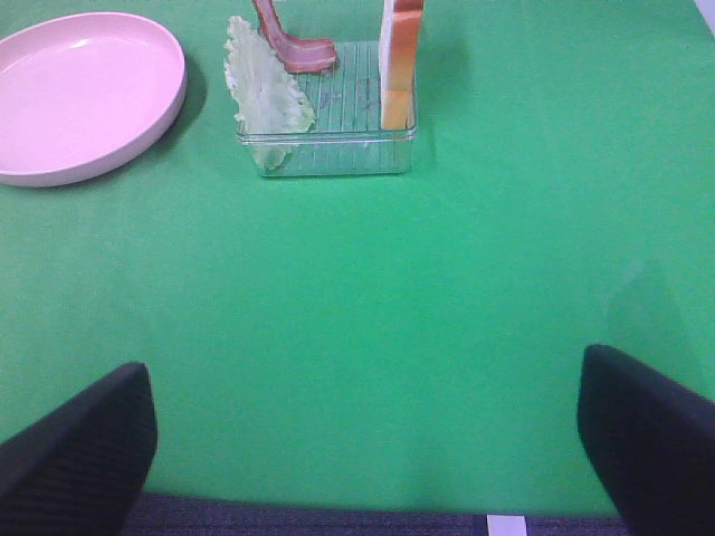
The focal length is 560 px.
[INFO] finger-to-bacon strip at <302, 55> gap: 0.444 m
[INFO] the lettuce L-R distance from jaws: 0.060 m left
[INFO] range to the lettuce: 0.456 m
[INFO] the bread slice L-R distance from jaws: 0.030 m right
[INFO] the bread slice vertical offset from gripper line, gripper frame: 0.034 m up
